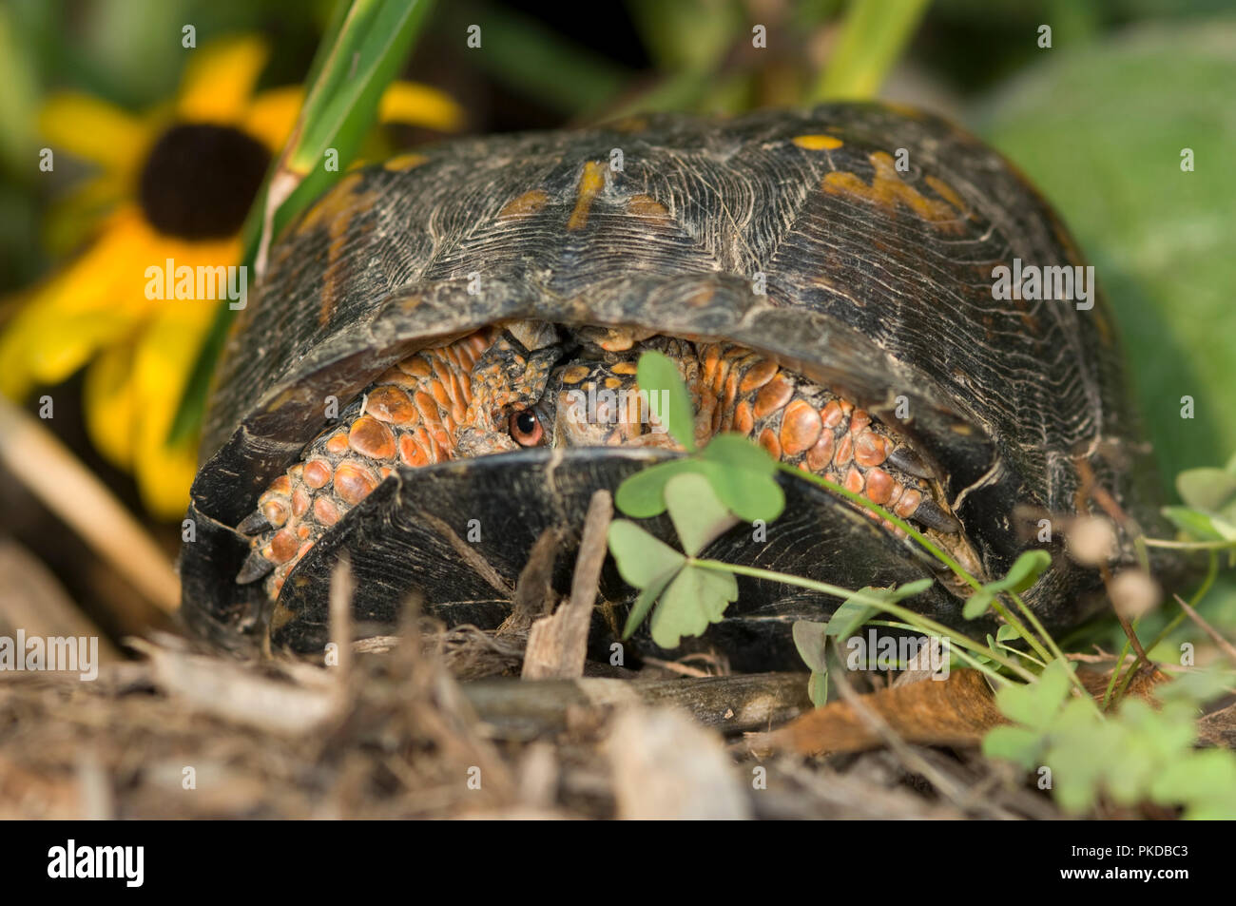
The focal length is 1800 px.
measured depth of the turtle shell: 7.6 in.
